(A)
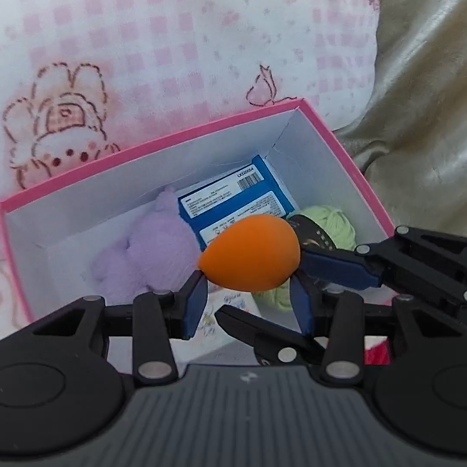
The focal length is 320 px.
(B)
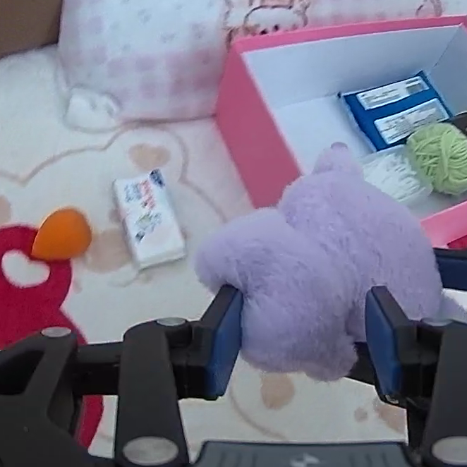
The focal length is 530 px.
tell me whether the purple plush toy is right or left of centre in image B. Right
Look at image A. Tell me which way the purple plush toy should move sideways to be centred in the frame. Right
